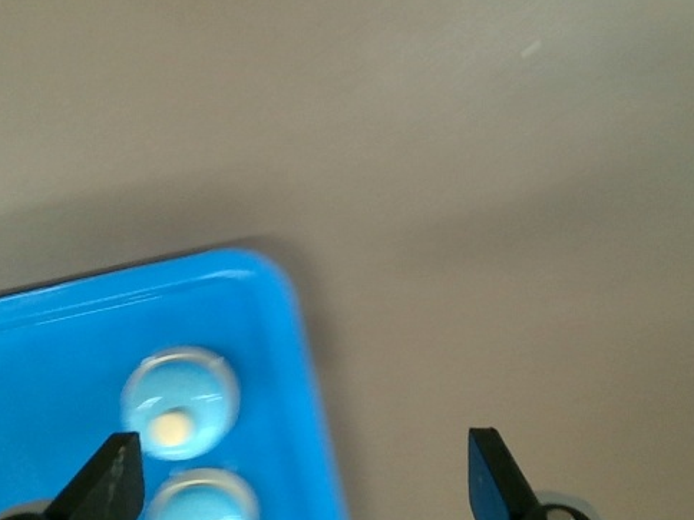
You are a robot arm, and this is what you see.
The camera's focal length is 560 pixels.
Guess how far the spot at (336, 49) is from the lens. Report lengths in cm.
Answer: Relative to the camera, the spot at (336, 49) sits at a depth of 32 centimeters.
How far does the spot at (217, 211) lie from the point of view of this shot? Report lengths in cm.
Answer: By my estimate, the spot at (217, 211) is 33 centimeters from the camera.
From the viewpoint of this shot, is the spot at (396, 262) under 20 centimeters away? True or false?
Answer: False
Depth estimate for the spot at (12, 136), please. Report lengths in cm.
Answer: In camera coordinates, the spot at (12, 136) has a depth of 31 centimeters.
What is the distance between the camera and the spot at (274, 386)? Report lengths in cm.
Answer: The spot at (274, 386) appears at a camera distance of 35 centimeters.
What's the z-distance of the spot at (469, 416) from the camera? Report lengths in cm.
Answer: The camera sees the spot at (469, 416) at a depth of 38 centimeters.
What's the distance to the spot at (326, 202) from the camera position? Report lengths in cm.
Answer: The camera sees the spot at (326, 202) at a depth of 34 centimeters.
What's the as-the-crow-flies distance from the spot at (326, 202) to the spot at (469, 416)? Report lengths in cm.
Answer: From the spot at (326, 202) to the spot at (469, 416) it is 17 centimeters.
